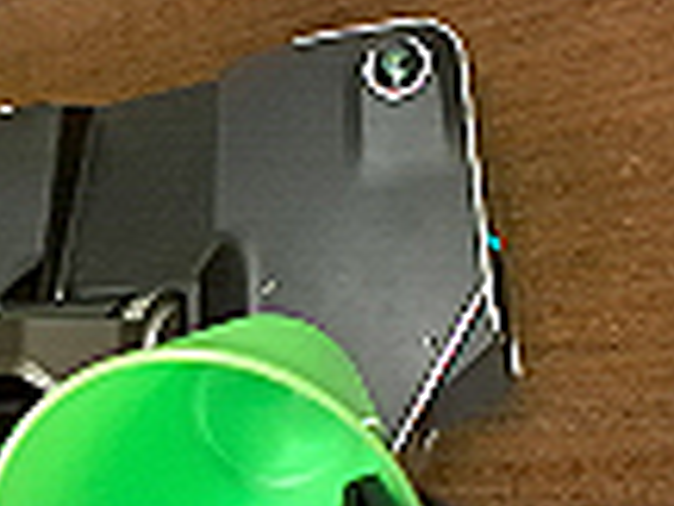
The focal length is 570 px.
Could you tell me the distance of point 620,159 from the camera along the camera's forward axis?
578 mm

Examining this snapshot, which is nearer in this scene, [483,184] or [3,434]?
[3,434]

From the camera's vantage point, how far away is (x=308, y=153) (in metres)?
0.49

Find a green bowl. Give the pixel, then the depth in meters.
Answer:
(196, 446), 0.178 meters

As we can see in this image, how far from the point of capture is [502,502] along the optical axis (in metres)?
0.57

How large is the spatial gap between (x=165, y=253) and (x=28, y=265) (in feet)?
0.48

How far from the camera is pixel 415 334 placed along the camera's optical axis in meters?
0.43

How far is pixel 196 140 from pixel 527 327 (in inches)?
14.51

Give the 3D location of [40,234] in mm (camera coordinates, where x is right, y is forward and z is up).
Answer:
(-301, 554, 19)

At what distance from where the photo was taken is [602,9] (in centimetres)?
63.3

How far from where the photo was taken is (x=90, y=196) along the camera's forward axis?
1.949 feet

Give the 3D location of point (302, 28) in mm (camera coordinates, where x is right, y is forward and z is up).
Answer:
(-46, 742, 296)

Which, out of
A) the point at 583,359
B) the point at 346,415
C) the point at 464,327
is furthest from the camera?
the point at 583,359

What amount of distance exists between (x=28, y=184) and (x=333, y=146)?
33.8 cm

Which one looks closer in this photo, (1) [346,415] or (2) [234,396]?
(1) [346,415]

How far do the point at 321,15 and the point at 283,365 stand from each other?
28.24 inches

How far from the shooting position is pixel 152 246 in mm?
542

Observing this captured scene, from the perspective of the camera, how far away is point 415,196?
0.46 metres
